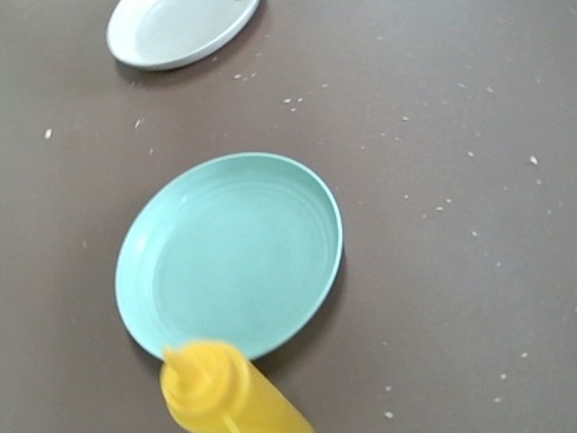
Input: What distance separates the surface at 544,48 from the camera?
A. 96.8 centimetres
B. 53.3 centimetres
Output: B
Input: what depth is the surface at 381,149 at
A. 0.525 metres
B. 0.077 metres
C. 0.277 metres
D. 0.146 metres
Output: A
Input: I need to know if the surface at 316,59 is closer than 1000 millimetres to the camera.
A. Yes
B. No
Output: A
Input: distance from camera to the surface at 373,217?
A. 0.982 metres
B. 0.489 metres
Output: B
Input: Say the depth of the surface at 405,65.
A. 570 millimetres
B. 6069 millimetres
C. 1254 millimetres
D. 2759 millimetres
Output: A
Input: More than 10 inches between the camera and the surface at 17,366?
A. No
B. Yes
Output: B
